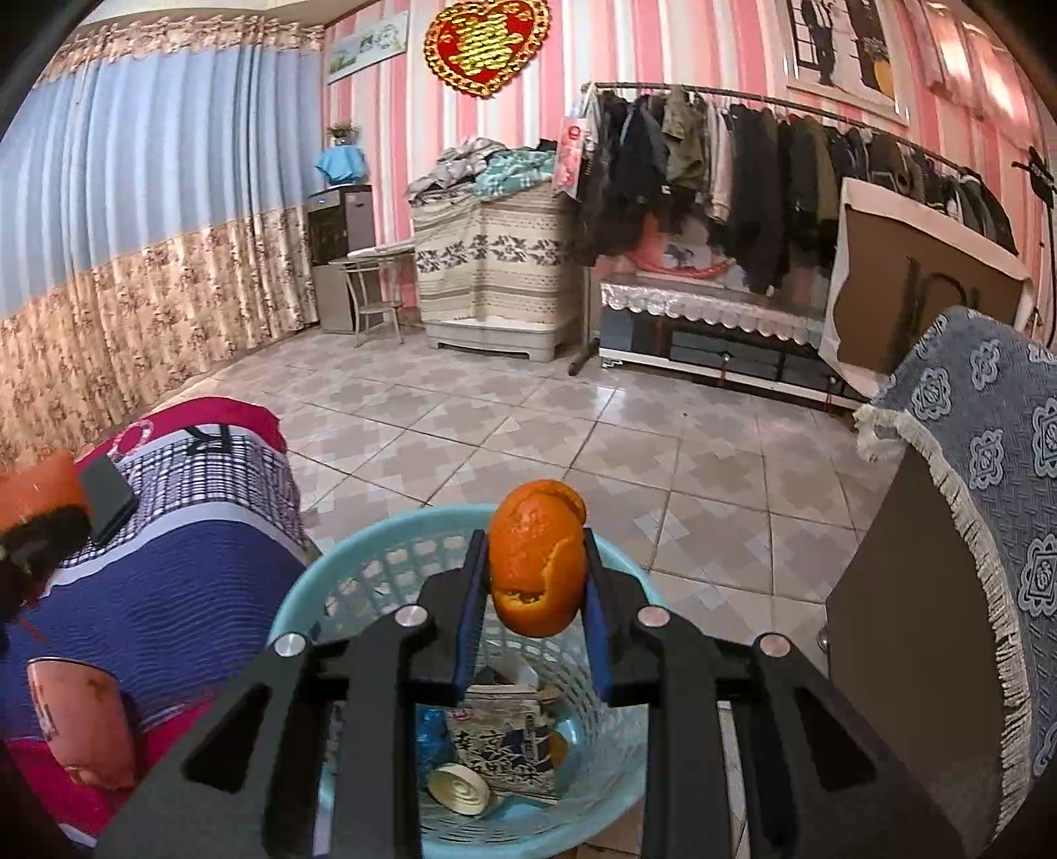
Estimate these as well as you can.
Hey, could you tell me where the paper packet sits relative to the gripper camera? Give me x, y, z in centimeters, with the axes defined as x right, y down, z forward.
(-2.1, 26.4, 27.7)
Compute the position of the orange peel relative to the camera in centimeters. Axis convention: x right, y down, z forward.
(0.2, 2.9, 9.4)
